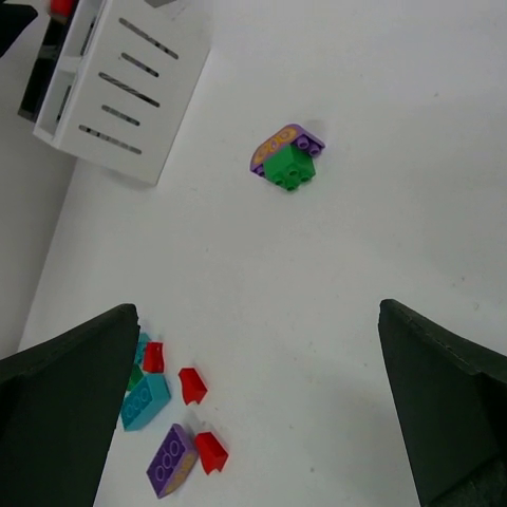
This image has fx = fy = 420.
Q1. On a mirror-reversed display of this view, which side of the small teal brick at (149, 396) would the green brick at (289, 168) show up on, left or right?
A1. left

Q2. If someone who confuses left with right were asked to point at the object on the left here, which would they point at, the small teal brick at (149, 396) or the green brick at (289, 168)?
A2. the green brick

